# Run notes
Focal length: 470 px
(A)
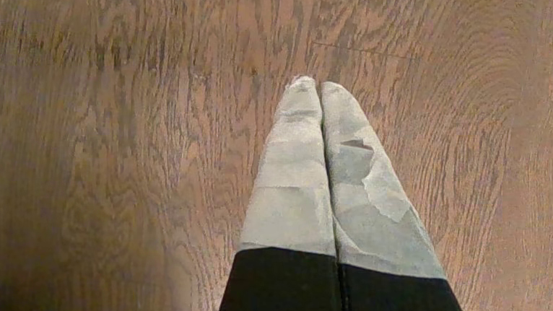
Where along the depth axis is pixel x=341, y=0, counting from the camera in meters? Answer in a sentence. The photo places pixel x=341, y=0 at a depth of 0.532 m.
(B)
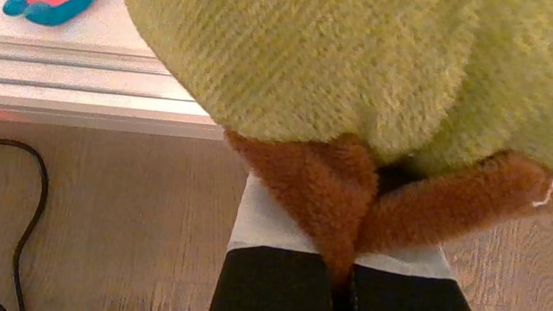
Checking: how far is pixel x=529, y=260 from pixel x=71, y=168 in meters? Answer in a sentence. Measured in 3D, the distance from pixel x=529, y=260 to pixel x=71, y=168 is 0.720 m.
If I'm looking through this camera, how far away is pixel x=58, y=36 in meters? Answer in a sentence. The range from the camera to pixel x=58, y=36 is 0.706 m.
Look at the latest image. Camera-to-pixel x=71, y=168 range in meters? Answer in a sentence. The range from the camera to pixel x=71, y=168 is 0.716 m.
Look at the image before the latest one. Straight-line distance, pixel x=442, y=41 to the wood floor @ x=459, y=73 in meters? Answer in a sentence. The vector from pixel x=442, y=41 to the wood floor @ x=459, y=73 has a length of 0.044 m.
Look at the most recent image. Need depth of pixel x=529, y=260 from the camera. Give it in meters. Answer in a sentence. The photo places pixel x=529, y=260 at a depth of 0.727 m.
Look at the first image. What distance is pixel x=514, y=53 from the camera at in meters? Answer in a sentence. Looking through the camera, pixel x=514, y=53 is about 0.553 m away.
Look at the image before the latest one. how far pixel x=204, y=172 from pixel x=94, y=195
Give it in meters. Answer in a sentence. The distance separating pixel x=204, y=172 and pixel x=94, y=195 is roughly 0.134 m.
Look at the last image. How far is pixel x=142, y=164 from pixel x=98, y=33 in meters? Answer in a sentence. The straight-line distance between pixel x=142, y=164 and pixel x=98, y=33 is 0.216 m.
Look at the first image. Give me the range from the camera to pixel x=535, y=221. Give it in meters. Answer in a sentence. The scene depth at pixel x=535, y=221 is 0.591 m.
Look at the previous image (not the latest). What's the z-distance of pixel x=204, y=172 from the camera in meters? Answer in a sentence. Pixel x=204, y=172 appears at a camera distance of 0.560 m.
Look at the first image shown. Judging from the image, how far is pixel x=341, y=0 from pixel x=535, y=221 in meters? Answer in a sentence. The real-world distance between pixel x=341, y=0 and pixel x=535, y=221 is approximately 0.368 m.
